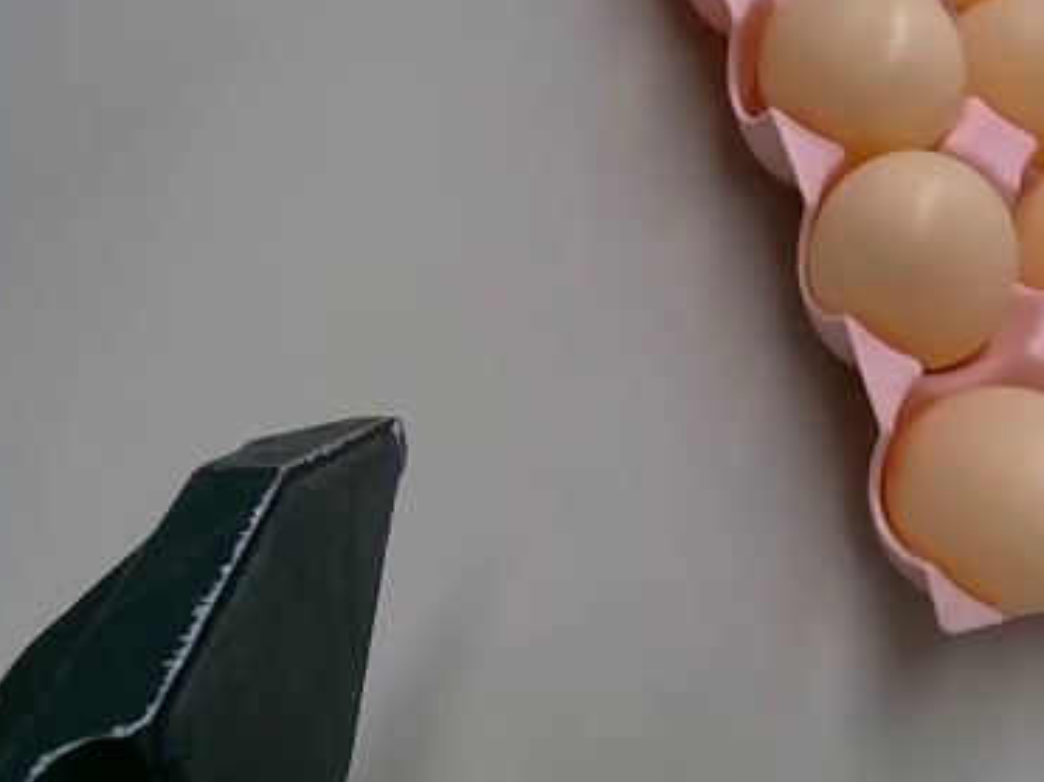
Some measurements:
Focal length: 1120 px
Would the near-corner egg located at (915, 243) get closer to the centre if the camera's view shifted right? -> yes
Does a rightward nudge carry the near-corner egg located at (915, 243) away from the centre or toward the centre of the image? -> away from the centre
